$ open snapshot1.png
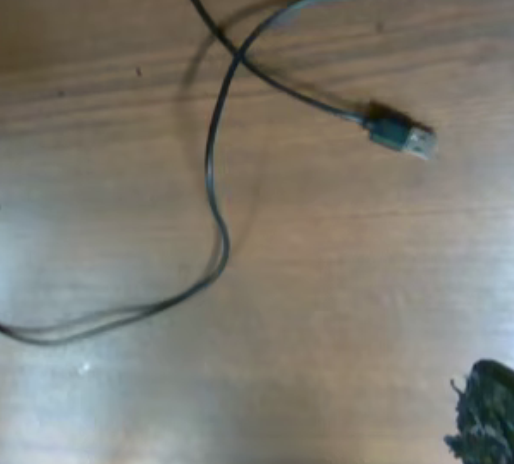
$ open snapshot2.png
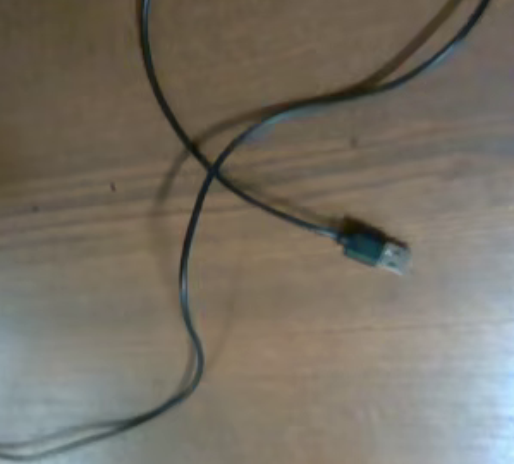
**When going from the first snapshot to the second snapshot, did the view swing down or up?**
up

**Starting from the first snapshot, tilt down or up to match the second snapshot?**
up

